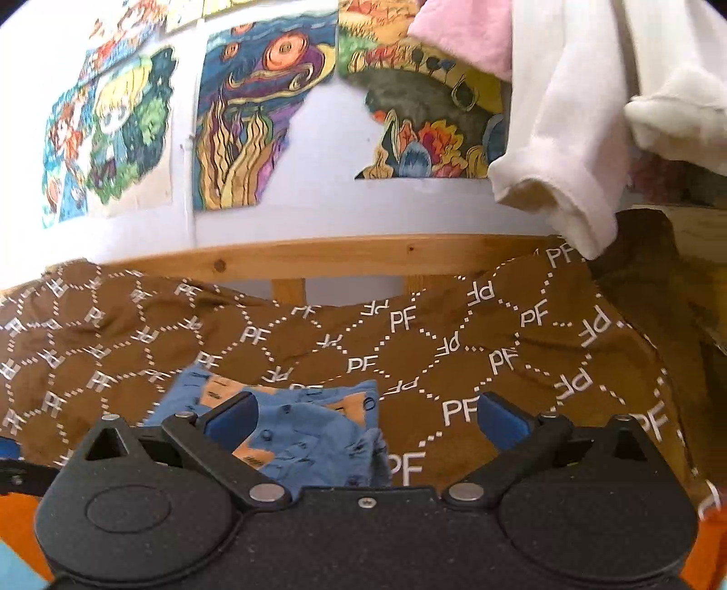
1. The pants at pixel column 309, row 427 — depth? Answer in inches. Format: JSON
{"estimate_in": 8.8}
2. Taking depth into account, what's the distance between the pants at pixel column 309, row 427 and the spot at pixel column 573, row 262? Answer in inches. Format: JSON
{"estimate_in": 11.0}
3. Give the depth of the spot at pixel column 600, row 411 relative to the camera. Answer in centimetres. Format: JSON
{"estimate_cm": 18.6}
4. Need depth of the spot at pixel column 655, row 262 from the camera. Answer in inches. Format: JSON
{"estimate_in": 9.7}
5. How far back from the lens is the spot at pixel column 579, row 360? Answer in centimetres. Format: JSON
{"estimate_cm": 23.5}
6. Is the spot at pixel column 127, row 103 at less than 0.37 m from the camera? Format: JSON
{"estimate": false}
